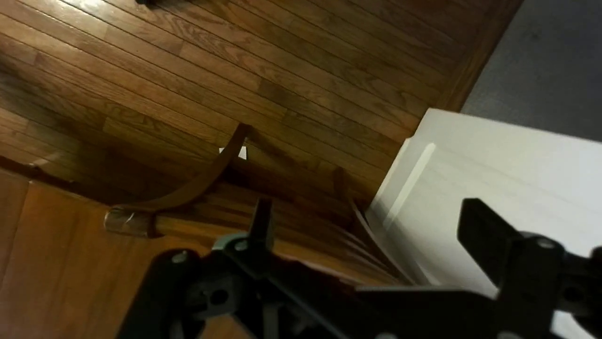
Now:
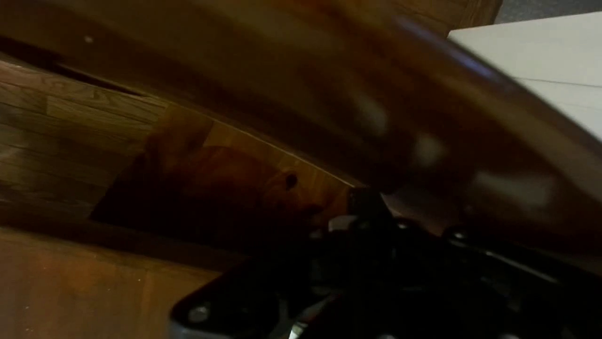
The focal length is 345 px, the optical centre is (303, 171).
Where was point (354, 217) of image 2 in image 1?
on the gripper
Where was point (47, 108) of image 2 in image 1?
[103, 126]
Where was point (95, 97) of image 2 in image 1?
[144, 122]
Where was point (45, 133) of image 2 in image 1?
[97, 145]
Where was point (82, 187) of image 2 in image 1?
[117, 192]
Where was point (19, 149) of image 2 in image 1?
[73, 155]
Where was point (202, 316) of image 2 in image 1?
on the gripper
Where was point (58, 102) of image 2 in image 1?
[113, 123]
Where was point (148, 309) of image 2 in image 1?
hidden
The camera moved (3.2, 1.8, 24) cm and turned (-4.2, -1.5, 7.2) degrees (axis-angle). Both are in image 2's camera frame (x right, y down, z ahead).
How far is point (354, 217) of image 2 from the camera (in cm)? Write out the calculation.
Match in image 1: it moves with the camera, so can't triangulate
Depth ≈ 13.9 cm
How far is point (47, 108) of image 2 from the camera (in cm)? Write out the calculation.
Match in image 1: (103, 126)
Lens distortion: small
Without the rotation = (103, 126) rotated by (4.2, 1.5, -7.2) degrees = (107, 126)
Parallax in x = 107 - 47 = 60 px
Pixels from centre = 107 - 303 = -196 px
Depth = (focal length · move right - pixels from centre · move ahead) / parallax = (345 · 3.2 - (-196) · 24) / 60 = (1104 - (-4704)) / 60 = 5808 / 60 = 96.8 cm
